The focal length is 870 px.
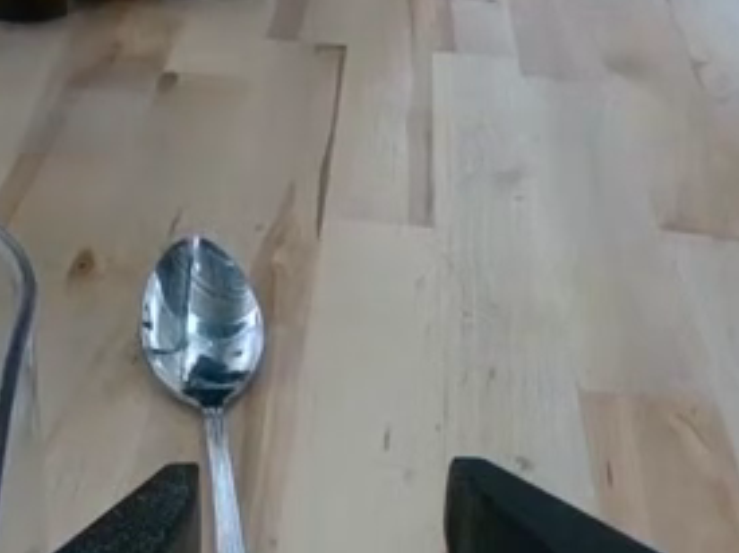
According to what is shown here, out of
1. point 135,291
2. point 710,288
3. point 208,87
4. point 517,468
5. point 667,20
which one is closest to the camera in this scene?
point 517,468

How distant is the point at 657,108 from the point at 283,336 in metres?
0.237

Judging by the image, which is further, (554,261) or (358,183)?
(358,183)

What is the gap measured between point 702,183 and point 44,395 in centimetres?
27.9

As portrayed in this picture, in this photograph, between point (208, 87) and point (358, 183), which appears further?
point (208, 87)

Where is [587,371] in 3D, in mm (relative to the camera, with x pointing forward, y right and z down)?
(290, 69, 31)

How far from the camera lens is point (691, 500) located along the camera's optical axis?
0.832 ft

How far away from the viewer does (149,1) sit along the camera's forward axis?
48.7 centimetres

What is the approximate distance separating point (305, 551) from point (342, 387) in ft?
0.200

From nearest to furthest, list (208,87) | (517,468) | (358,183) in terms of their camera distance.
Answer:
(517,468)
(358,183)
(208,87)

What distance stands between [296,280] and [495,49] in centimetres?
21.6

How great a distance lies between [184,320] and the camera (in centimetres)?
26.4

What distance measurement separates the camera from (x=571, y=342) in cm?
30.0

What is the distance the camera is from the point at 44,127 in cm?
37.6

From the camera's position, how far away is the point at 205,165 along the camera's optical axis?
0.364 m

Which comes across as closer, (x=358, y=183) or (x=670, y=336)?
(x=670, y=336)

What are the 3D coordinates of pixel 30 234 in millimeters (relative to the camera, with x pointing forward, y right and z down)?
(316, -128, -16)

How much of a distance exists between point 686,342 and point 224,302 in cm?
15.5

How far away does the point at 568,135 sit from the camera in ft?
1.340

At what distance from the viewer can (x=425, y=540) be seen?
0.760ft

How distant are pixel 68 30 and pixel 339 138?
17.2 cm

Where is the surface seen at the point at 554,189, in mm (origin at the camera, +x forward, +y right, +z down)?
(372, 74, -35)

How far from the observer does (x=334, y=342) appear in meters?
0.288
